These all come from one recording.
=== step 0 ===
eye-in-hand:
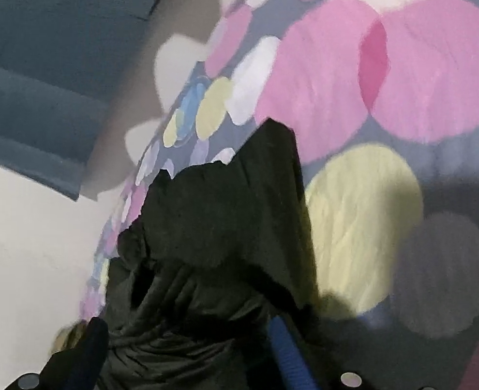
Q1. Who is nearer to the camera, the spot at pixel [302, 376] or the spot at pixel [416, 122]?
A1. the spot at pixel [302, 376]

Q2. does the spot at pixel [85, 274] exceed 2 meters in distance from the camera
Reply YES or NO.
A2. NO

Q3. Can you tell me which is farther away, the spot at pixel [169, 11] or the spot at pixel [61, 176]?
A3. the spot at pixel [61, 176]

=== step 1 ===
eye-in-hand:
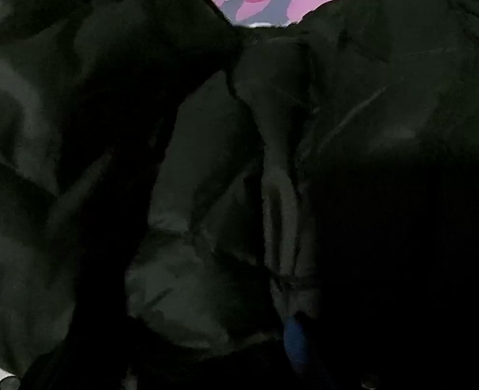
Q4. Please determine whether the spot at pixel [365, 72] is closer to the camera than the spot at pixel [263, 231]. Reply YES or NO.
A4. NO

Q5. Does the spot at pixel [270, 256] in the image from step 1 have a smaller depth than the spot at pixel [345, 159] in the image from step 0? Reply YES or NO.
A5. YES

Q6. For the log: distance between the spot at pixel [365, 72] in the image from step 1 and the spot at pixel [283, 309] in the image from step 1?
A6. ~0.128 meters

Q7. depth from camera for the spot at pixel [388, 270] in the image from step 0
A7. ~0.127 meters

